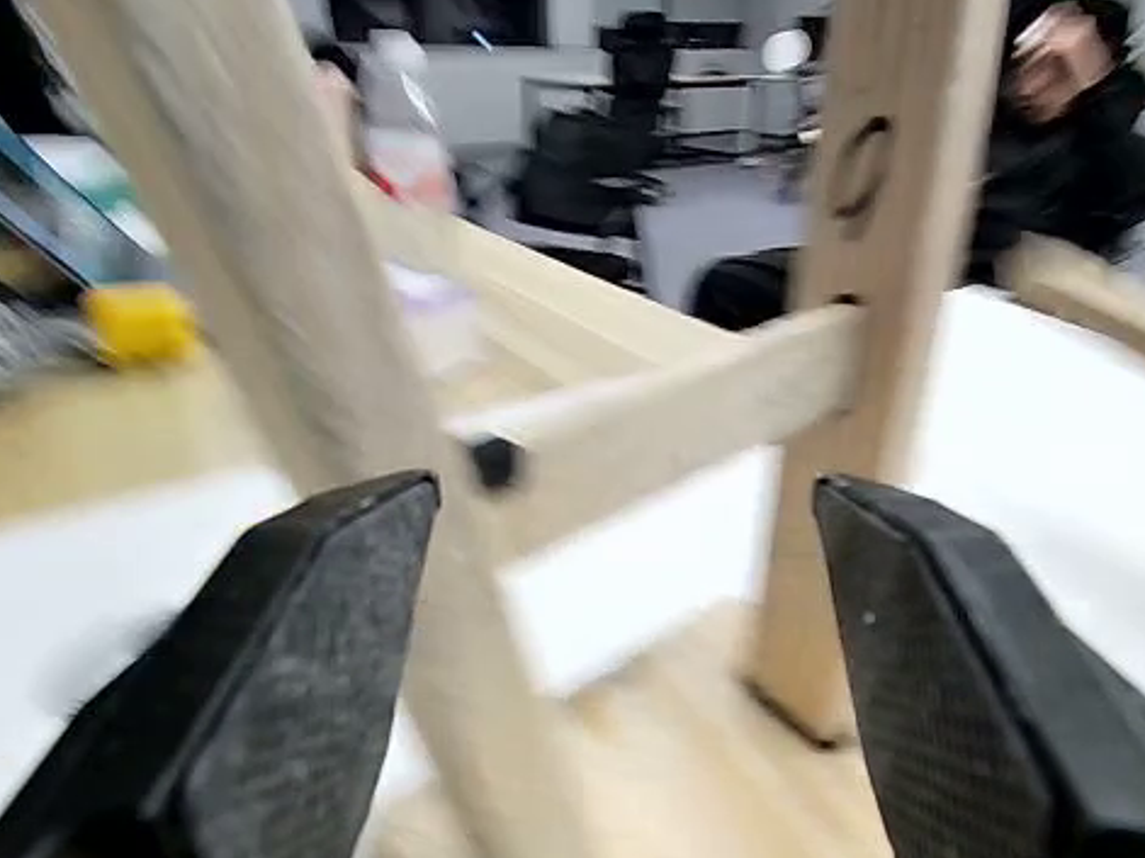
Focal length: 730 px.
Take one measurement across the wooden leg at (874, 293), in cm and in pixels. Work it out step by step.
Actual size ≈ 3.4 cm
Opposite edges: (795, 283), (940, 302)
Size in pixels = √((940 - 795)² + (302 - 283)²) = 146 px
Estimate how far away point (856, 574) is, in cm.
8.5
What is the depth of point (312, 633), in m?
0.07
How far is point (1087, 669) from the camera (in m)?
0.06
